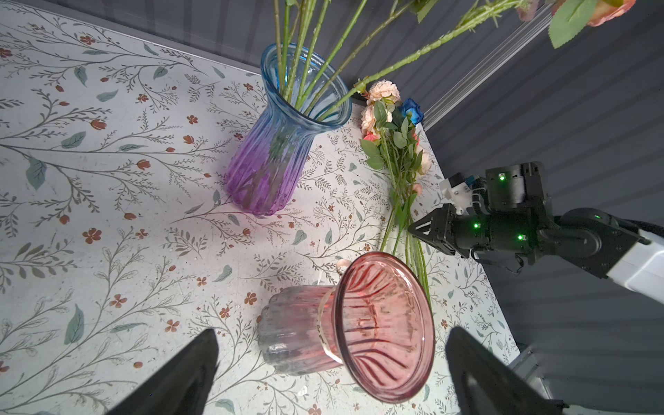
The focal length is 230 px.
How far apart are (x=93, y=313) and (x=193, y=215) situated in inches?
5.53

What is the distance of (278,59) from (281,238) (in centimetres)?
25.0

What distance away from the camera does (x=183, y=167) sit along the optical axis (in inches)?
14.03

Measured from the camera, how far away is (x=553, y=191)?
596 millimetres

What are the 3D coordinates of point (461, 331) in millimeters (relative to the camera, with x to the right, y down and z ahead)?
(48, 43, 87)

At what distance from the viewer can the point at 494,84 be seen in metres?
0.705

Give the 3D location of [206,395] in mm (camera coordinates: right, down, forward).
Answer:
(-46, 65, 86)

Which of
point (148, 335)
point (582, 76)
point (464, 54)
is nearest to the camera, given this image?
point (148, 335)

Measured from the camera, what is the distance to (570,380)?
0.572m

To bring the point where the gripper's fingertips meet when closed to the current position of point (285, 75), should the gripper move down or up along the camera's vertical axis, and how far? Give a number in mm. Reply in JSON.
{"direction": "up", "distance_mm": 179}

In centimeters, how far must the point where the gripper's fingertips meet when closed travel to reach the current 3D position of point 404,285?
13.7

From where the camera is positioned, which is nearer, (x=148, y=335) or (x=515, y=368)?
(x=148, y=335)

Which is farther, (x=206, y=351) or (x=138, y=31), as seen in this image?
(x=138, y=31)

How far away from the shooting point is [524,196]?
0.329 meters

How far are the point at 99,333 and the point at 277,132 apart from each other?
275mm

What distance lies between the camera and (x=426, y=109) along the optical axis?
2.783 ft

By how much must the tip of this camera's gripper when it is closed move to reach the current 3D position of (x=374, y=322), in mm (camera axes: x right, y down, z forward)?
(43, 56, 138)

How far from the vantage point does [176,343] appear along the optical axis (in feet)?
0.900

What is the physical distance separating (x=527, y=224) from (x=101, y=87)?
644 millimetres

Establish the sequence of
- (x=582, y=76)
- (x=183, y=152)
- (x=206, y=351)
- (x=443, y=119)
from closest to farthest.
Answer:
(x=206, y=351)
(x=183, y=152)
(x=582, y=76)
(x=443, y=119)

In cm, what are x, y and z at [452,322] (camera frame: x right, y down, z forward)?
(26.8, 24.0, 52.1)

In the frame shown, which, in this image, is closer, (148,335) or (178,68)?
(148,335)

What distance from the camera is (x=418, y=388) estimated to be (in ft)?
0.550

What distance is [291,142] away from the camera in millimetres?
256

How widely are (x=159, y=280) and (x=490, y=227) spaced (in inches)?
18.67

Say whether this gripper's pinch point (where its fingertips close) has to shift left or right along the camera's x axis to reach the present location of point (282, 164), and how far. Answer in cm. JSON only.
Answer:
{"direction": "left", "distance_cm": 6.1}

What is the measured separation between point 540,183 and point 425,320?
26.2 cm
